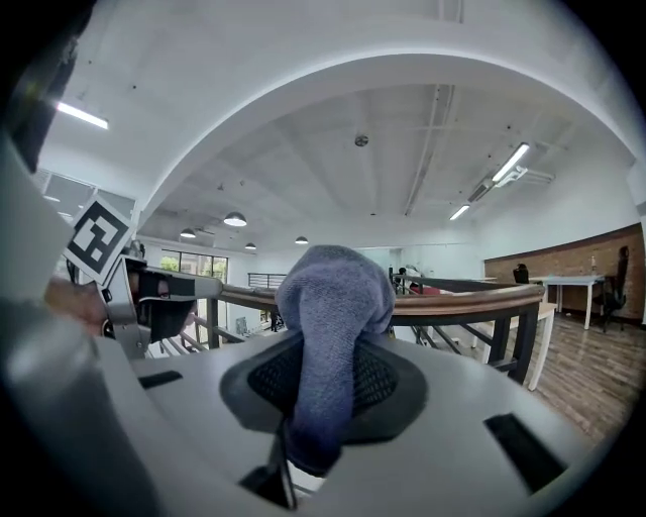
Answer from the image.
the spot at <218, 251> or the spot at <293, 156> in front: The spot at <293, 156>
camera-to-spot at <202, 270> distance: 6.32 meters
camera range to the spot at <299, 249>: 7.63 meters
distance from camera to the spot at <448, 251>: 5.07 meters
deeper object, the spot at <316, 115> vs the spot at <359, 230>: The spot at <359, 230>
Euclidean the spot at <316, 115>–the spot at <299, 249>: 6.07 meters
